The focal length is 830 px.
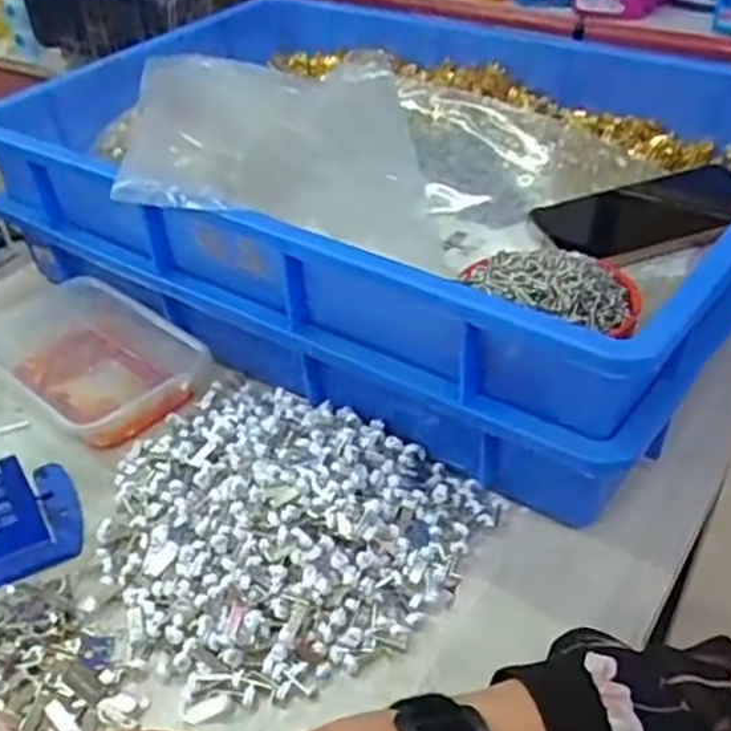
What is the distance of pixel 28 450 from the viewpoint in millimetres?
564

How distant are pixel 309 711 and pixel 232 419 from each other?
0.690 feet

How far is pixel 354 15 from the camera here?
776mm

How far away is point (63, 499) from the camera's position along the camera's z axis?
0.512m

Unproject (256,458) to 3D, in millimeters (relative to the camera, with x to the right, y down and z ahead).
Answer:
(-66, 57, 498)

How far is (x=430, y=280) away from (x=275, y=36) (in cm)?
48.8

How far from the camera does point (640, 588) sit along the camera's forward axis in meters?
0.448

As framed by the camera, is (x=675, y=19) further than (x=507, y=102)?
Yes

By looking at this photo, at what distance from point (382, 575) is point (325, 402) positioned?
0.131m

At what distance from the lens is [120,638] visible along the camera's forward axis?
423 millimetres

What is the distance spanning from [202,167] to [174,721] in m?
0.350

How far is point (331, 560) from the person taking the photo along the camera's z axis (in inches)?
17.29

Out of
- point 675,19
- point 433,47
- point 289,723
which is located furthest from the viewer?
point 675,19

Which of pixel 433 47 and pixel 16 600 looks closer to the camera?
pixel 16 600

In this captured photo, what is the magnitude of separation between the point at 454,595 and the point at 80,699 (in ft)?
0.660

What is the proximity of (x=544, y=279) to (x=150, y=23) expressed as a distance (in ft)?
6.831

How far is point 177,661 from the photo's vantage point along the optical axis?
408 millimetres

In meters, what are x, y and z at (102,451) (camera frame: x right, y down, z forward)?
(-0.178, 0.059, 0.553)

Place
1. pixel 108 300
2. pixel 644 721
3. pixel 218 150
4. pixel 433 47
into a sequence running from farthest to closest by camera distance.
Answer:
pixel 433 47, pixel 108 300, pixel 218 150, pixel 644 721

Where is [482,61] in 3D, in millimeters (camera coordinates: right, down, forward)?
(97, -251, 724)

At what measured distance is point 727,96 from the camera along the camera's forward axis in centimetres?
62.0

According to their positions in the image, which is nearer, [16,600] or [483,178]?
[16,600]

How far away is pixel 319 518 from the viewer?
45.6cm
